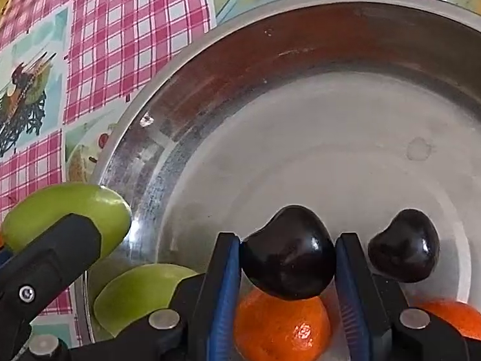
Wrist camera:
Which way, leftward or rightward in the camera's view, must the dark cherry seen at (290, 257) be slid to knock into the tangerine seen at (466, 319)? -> rightward
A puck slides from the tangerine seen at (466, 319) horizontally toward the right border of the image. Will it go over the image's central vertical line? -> no
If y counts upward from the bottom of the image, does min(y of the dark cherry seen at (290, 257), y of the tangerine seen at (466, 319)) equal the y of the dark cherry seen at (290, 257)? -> no
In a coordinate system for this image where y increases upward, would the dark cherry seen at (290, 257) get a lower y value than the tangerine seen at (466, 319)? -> no
